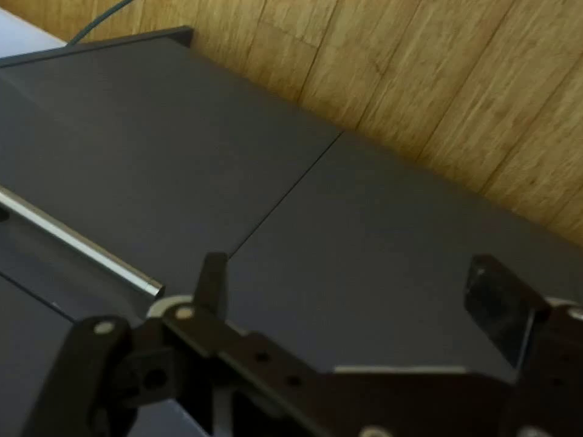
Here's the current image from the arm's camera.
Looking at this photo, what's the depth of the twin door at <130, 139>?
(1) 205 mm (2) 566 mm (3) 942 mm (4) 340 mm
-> 2
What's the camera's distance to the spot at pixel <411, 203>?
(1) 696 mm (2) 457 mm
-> 1
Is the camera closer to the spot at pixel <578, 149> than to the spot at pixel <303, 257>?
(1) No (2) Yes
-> 1
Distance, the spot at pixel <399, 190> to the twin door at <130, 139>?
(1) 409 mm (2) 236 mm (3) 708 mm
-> 1
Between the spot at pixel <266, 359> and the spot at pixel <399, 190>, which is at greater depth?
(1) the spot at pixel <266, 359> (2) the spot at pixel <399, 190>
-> 2
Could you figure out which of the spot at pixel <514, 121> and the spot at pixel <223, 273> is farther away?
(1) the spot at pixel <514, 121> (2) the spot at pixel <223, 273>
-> 1
